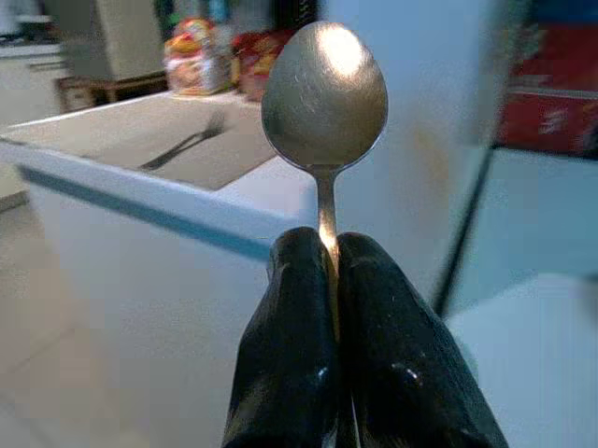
<question>How much distance separates the camera from the spoon seen at (324,89)? Round it.</question>
<answer>Estimated at 12 cm.</answer>
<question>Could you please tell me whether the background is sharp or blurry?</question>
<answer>It's blurry.</answer>
<question>The spot at pixel (233,161) vs the spot at pixel (436,86), which is nearer the lens?</question>
<answer>Going with the spot at pixel (436,86).</answer>
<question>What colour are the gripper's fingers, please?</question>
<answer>The gripper's fingers are black.</answer>
<question>Estimate how far from the lens the spot at pixel (450,275) is. Round it.</question>
<answer>Maybe 35 cm.</answer>
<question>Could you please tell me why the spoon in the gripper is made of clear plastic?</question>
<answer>It isn't; it looks like metal.</answer>
<question>Am I right that the spot at pixel (351,53) is closer to the camera than the spot at pixel (198,29), or not? Reply YES or NO.</question>
<answer>YES</answer>
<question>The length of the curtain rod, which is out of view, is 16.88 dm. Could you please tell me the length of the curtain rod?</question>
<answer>16.88 dm</answer>
